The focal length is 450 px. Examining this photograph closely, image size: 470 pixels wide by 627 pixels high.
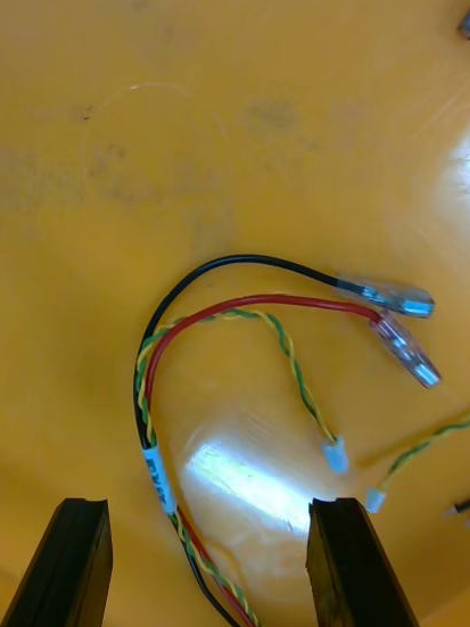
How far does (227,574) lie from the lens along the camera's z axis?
0.142 metres

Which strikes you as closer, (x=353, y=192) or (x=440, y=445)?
(x=353, y=192)

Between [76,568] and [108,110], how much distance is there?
8.8 cm

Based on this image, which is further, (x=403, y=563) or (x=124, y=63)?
(x=403, y=563)

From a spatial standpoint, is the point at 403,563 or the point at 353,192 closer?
the point at 353,192

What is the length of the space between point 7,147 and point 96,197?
2.1cm

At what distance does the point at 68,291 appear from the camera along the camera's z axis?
0.338 feet

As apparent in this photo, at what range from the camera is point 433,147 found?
0.092 m

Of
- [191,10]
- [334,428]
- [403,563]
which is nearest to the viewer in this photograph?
[191,10]

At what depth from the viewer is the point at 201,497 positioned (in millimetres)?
129

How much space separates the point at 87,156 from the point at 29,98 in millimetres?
16

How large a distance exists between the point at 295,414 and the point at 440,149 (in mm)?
70

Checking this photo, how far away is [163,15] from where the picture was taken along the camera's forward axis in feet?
0.266

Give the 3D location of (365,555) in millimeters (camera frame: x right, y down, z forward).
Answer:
(25, 47, 89)

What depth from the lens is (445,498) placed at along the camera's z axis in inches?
5.11

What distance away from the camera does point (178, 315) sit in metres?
0.106

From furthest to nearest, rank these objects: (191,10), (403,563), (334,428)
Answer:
(403,563)
(334,428)
(191,10)

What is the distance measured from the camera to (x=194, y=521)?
0.132m

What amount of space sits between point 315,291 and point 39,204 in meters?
0.065

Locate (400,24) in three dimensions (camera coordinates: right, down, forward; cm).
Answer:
(3.1, -5.4, 8.3)

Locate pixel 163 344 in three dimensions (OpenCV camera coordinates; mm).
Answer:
(-17, 7, 104)

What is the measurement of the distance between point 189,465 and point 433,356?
6.9 cm

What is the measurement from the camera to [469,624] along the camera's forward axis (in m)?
0.144
